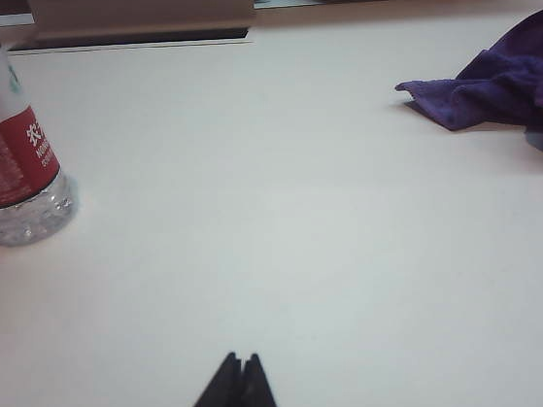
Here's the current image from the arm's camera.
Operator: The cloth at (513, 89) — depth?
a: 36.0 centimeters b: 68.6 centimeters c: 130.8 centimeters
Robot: a
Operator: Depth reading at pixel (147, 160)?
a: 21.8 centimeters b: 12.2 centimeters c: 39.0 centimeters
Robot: c
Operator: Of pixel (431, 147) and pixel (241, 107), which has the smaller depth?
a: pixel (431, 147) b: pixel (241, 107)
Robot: a
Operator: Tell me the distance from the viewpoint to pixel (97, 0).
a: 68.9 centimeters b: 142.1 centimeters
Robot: a
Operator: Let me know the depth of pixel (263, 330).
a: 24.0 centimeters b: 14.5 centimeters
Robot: a
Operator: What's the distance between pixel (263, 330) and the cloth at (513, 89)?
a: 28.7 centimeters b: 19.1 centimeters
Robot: a
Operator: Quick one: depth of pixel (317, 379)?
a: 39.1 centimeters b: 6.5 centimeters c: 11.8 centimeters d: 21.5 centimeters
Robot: d
